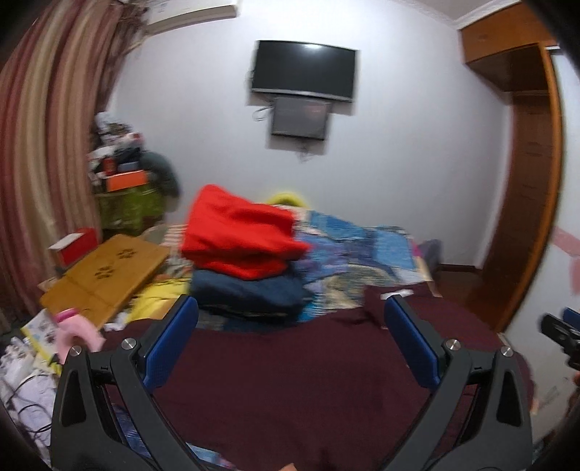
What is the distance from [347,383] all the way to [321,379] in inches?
1.57

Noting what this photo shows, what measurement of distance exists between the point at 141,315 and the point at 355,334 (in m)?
0.449

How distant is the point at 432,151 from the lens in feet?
4.726

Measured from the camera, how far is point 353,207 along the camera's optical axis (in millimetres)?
1646

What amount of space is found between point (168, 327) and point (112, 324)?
1.928 feet

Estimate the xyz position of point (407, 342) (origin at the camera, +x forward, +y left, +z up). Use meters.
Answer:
(0.083, -0.054, -0.049)

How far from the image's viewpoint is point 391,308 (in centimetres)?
10.3

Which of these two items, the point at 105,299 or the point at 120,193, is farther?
the point at 120,193

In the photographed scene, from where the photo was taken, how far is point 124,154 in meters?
1.117

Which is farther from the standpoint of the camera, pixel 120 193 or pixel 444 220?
pixel 444 220

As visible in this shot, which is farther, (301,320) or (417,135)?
(417,135)

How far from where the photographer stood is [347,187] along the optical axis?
1.590 metres

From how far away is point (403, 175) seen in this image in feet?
5.030

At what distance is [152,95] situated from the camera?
4.246 ft

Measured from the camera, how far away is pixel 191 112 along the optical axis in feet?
4.520

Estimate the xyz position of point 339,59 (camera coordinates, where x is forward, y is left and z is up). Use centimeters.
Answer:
(116.4, -34.1, 121.8)

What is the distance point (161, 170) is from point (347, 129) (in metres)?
1.355

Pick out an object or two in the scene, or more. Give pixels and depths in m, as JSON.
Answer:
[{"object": "wooden lap desk", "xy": [105, 275], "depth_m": 0.550}]
